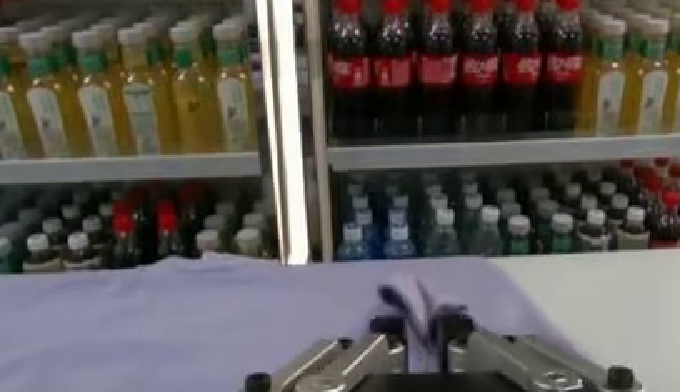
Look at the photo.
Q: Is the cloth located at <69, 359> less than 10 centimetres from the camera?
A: Nope
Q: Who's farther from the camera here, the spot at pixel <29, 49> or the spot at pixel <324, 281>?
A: The spot at pixel <29, 49>
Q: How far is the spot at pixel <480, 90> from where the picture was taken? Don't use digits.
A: Ninety centimetres
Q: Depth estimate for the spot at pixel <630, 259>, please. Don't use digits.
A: Thirty-nine centimetres
